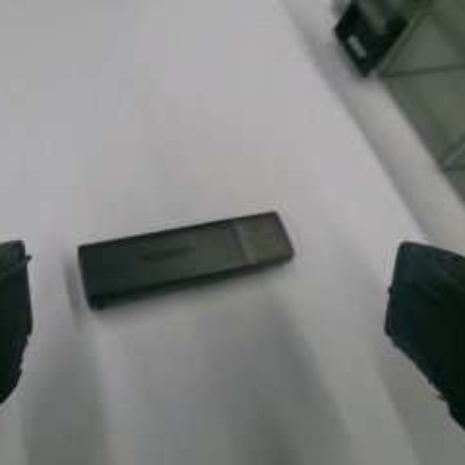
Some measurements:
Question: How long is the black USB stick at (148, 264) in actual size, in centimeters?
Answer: approx. 6.0 centimeters

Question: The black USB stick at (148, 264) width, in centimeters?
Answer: approx. 1.6 centimeters

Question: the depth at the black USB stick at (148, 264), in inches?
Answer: approx. 4.6 inches

